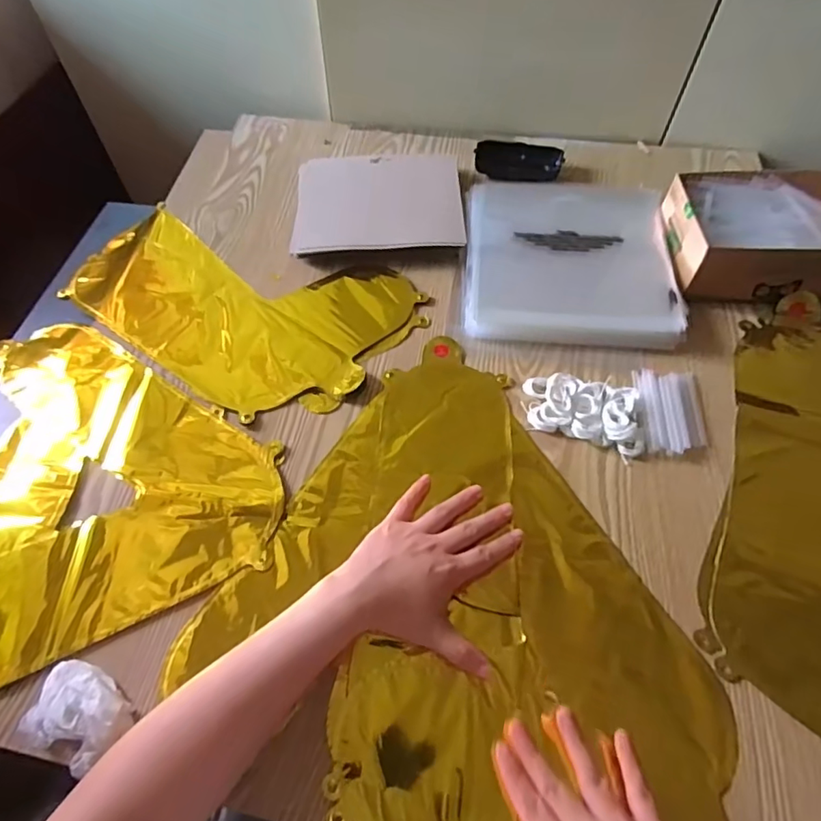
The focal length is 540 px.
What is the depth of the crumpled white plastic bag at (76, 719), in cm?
38.3
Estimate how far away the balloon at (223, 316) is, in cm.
62.1
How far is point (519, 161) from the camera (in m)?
0.682
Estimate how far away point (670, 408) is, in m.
0.487
